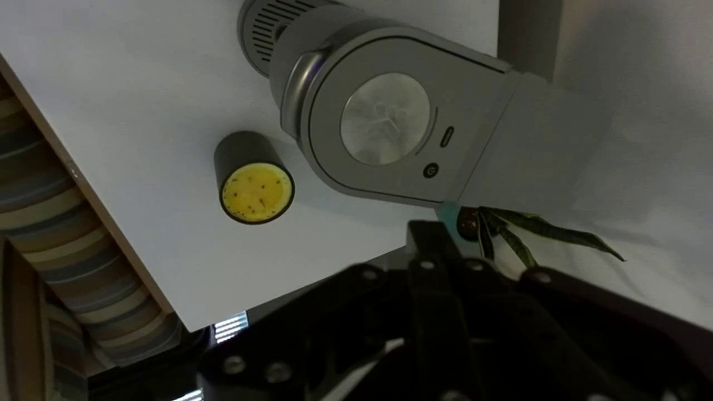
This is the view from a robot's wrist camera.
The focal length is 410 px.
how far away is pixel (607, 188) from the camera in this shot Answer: I'd estimate 792 millimeters.
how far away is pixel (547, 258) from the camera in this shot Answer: I'd estimate 1014 millimeters.
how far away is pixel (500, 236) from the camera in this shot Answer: I'd estimate 649 millimeters.
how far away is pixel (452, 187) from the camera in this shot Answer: I'd estimate 314 millimeters.
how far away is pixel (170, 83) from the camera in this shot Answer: I'd estimate 495 millimeters.
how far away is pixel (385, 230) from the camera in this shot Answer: I'd estimate 761 millimeters.
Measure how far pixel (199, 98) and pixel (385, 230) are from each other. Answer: Roughly 396 millimeters.
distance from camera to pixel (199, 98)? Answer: The depth is 516 millimeters.
